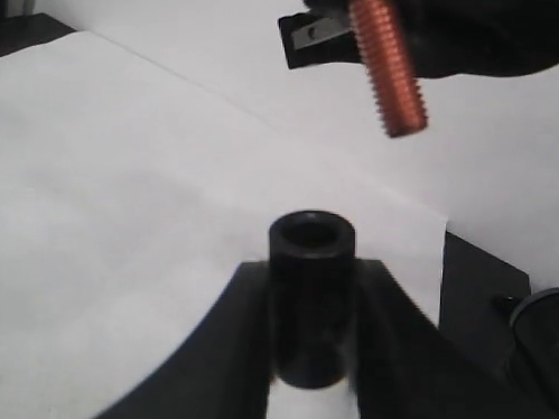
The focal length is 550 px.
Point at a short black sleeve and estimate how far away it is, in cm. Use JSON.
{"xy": [313, 296], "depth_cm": 10.2}
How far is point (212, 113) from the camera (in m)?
0.745
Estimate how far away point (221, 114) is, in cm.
75.1
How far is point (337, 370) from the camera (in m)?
0.109
